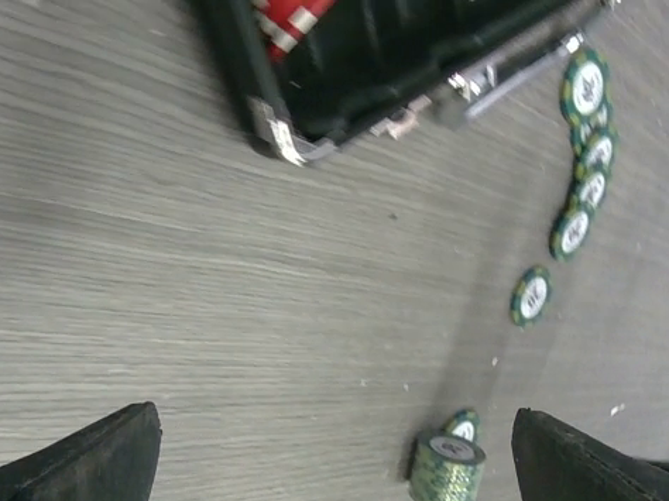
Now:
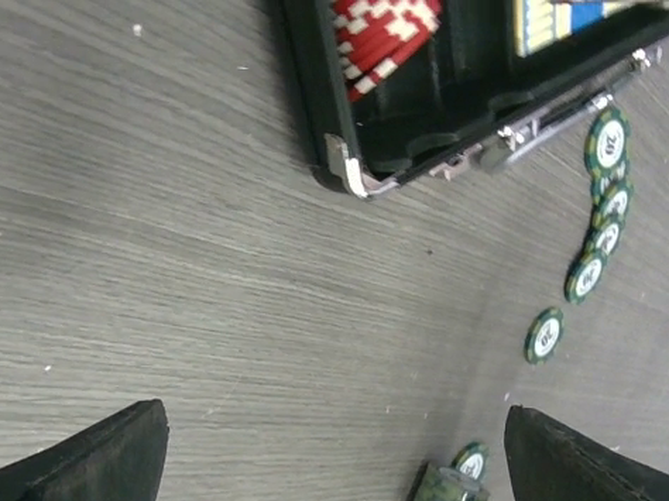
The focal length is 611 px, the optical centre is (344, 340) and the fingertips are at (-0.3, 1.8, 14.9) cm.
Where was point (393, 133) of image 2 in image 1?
[323, 91]
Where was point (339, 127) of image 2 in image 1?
[259, 88]
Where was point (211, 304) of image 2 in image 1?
[152, 286]
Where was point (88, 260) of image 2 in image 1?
[8, 249]
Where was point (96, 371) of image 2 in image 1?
[34, 364]
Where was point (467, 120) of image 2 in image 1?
[407, 72]
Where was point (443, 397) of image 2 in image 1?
[424, 366]
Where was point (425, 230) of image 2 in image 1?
[385, 194]
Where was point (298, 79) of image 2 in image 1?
[215, 40]
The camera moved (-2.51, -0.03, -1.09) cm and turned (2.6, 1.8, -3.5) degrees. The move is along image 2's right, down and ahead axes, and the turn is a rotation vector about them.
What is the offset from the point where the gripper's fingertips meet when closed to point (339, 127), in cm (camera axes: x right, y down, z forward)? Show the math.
In image 1: (259, 88)
Lens distortion: small
Without the rotation = (259, 88) rotated by (-2.6, -1.8, 3.5) degrees = (256, 114)
Shift in x = 256 - 339 = -83 px
Pixels from centre = 256 - 344 = -88 px
Depth = (focal length × move right - pixels from centre × move ahead) / shift = (611 × (-2.51) - (-88) × (-1.09)) / (-83) = (-1533.61 - 95.92) / (-83) = -1629.53 / (-83) = 19.6 cm
Right of the camera = (x - centre x) × depth / focal length = (339 - 344) × 19.6 / 611 = -0.2 cm
Down from the camera = (y - centre y) × depth / focal length = (127 - 340) × 19.6 / 611 = -6.8 cm
Offset = (right, down, depth) - fingertips = (-0.2, -6.8, 19.6) - (-0.3, 1.8, 14.9) = (0.1, -8.6, 4.7) cm
Between the fingers? no
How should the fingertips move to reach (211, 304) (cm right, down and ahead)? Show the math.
In image 1: (152, 286)
Lens distortion: small
Without the rotation = (152, 286) rotated by (-2.6, -1.8, 3.5) degrees = (134, 301)
Shift in x = 134 - 211 = -77 px
Pixels from centre = 134 - 344 = -210 px
Depth = (focal length × move right - pixels from centre × move ahead) / shift = (611 × (-2.51) - (-210) × (-1.09)) / (-77) = (-1533.61 - 228.9) / (-77) = -1762.51 / (-77) = 22.9 cm
Right of the camera = (x - centre x) × depth / focal length = (211 - 344) × 22.9 / 611 = -5.0 cm
Down from the camera = (y - centre y) × depth / focal length = (304 - 340) × 22.9 / 611 = -1.3 cm
Offset = (right, down, depth) - fingertips = (-5.0, -1.3, 22.9) - (-0.3, 1.8, 14.9) = (-4.7, -3.1, 8.0) cm
Between the fingers? no
